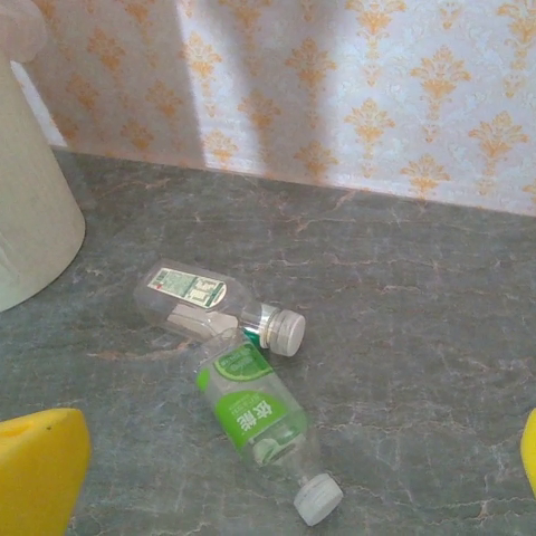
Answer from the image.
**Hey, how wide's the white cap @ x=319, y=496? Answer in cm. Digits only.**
3.1

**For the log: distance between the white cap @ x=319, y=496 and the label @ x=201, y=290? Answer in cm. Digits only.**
20.2

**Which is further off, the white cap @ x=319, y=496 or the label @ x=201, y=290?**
label

